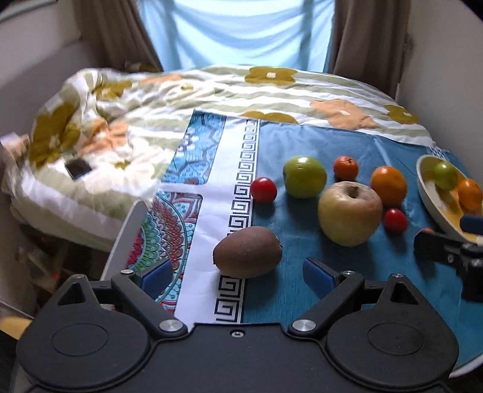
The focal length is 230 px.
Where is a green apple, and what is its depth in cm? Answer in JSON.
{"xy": [304, 177], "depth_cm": 25.2}
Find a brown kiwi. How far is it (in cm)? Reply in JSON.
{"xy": [247, 251], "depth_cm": 20.1}
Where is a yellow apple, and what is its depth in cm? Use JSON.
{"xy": [349, 213], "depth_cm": 20.1}
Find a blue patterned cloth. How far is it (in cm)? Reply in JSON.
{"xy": [302, 296], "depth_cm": 20.3}
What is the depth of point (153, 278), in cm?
11.4
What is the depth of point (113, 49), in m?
1.137
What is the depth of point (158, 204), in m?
0.276
